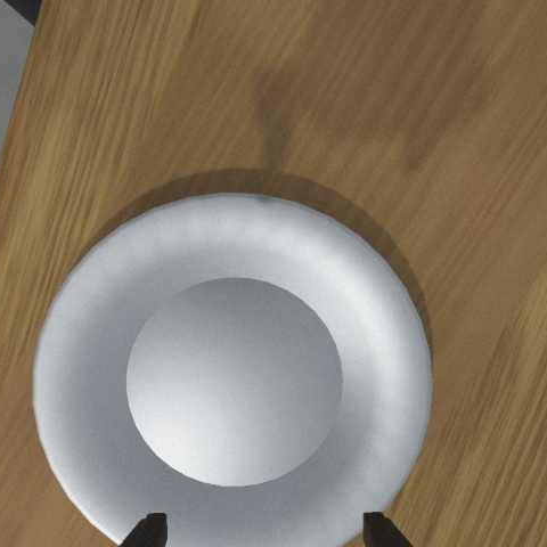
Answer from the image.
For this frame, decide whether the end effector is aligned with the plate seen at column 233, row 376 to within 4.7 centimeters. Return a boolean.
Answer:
true
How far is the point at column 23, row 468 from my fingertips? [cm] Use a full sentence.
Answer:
The gap between the jaw tips and the point at column 23, row 468 is about 22.0 centimeters.
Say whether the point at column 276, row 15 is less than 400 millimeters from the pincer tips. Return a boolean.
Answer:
true
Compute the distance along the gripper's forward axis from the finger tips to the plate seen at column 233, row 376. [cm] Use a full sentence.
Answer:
The plate seen at column 233, row 376 lies ahead of the gripper tips, along the gripper axis, by 15.4 centimeters.
